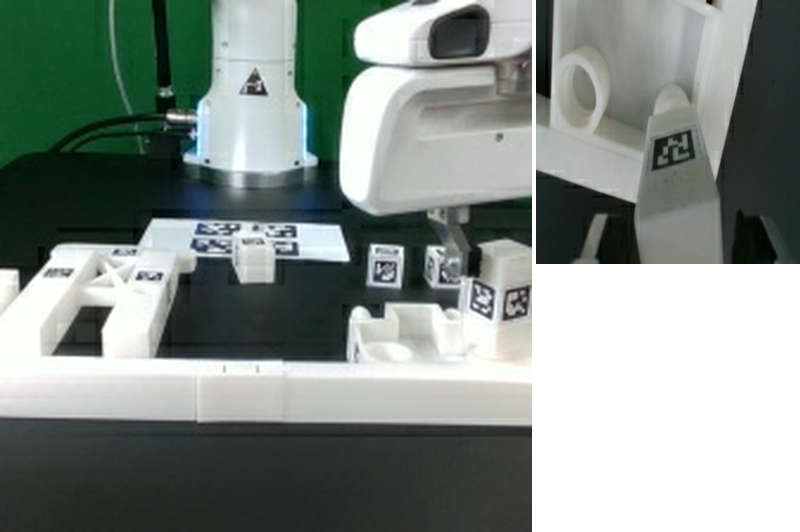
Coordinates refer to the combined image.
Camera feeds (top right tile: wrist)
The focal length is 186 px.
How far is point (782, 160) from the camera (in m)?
0.18
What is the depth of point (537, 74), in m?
0.15
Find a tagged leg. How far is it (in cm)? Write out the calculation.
Pixel: (677, 177)
Edge pixels: (641, 178), (713, 178)
Span in pixels = 713 - 641 = 72 px
Real span ≈ 3.0 cm
Depth = focal length * real span / span in pixels = 186 * 3.0 / 72 = 7.8 cm
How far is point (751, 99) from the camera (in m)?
0.16
